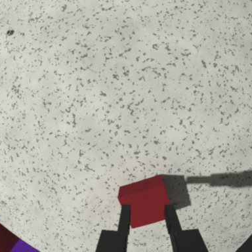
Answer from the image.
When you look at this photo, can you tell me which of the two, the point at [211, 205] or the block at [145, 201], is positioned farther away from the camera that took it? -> The point at [211, 205], by depth.
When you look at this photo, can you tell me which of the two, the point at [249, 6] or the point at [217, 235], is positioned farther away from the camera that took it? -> The point at [217, 235], by depth.
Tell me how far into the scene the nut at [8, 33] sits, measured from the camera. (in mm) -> The depth is 221 mm.
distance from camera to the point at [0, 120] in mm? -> 242 mm from the camera.
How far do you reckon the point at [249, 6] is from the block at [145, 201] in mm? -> About 360 mm apart.
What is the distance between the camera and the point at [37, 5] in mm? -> Approximately 215 mm.
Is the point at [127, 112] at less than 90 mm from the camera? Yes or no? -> No
